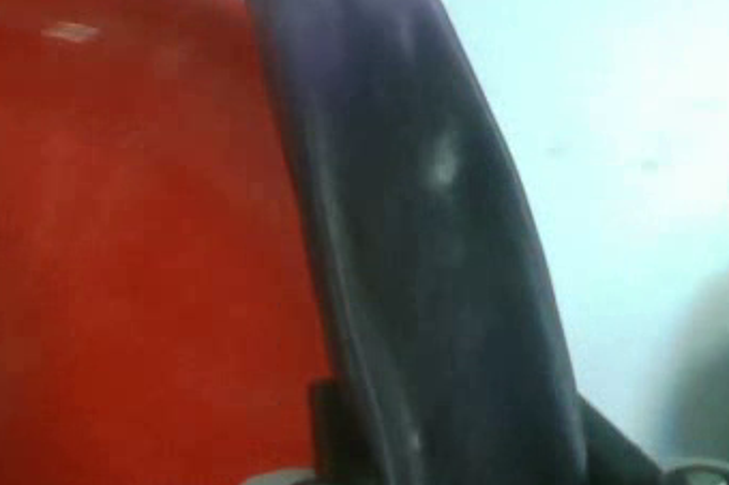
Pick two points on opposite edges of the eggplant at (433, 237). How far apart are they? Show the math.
Physical size ≈ 2.7 cm
Edge pixels: (311, 267), (528, 214)
Apparent size = √((528 - 311)² + (267 - 214)²) = 223 px
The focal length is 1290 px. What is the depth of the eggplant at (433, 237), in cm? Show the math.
Distance from the camera = focal length × physical size / apparent size = 1290 × 2.7 / 223 = 15.6 cm
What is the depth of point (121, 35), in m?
0.34
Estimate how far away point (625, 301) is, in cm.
37.1
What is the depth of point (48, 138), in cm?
33.5
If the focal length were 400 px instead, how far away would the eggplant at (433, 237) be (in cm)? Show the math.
Distance from the camera = focal length × physical size / apparent size = 400 × 2.7 / 223 = 4.8 cm
